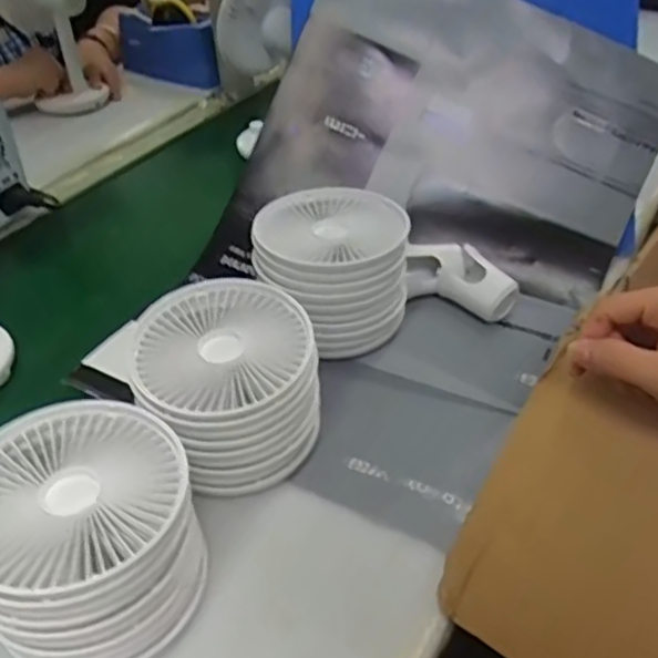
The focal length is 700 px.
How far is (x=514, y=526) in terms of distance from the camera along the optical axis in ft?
1.420

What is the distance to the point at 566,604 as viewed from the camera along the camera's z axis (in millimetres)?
410

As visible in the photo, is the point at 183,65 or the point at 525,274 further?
the point at 183,65

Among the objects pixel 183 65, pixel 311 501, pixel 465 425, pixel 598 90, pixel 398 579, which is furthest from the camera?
pixel 183 65

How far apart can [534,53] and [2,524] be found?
65.3 cm

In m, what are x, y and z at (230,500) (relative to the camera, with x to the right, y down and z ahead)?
(-0.072, 0.126, 0.517)

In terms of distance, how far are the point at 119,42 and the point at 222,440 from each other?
96.8cm

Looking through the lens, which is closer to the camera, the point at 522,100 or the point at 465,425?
the point at 465,425

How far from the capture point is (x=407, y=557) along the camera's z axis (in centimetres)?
47.8

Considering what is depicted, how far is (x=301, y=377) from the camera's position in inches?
19.55

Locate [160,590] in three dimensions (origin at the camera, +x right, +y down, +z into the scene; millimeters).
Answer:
(-96, 150, 401)

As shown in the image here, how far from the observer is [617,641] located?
0.395 meters

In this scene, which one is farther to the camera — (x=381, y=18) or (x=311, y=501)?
(x=381, y=18)

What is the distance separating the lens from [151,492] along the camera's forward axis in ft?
1.337

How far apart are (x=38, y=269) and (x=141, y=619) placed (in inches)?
23.67

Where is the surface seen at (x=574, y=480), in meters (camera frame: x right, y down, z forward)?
(0.143, 0.088, 0.408)

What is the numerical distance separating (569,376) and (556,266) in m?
0.295

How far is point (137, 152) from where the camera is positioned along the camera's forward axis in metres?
1.024

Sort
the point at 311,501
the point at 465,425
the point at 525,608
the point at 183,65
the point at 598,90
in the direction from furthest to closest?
the point at 183,65 > the point at 598,90 > the point at 465,425 > the point at 311,501 > the point at 525,608

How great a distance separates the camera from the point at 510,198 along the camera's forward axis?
0.747 m

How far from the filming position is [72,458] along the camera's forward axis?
0.432 m

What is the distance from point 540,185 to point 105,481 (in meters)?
0.532

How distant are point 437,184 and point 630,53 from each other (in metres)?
0.238
